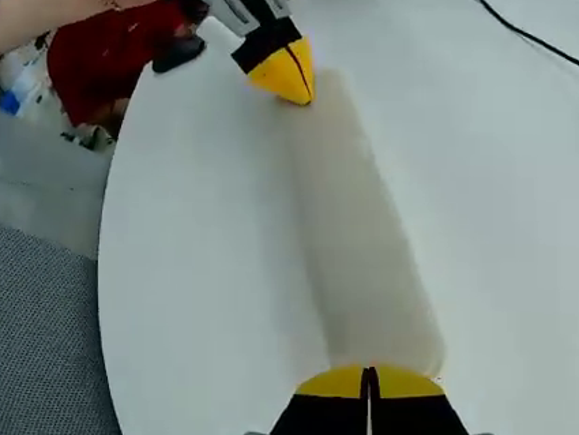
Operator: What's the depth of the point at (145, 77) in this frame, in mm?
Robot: 404mm.
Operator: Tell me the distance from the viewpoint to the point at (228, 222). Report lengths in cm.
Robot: 21.9cm.
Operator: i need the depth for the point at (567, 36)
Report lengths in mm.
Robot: 221mm.
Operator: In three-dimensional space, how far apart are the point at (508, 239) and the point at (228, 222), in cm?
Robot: 20.3cm.
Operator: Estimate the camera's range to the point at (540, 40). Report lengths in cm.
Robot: 21.5cm.
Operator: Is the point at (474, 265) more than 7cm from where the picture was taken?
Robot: Yes.
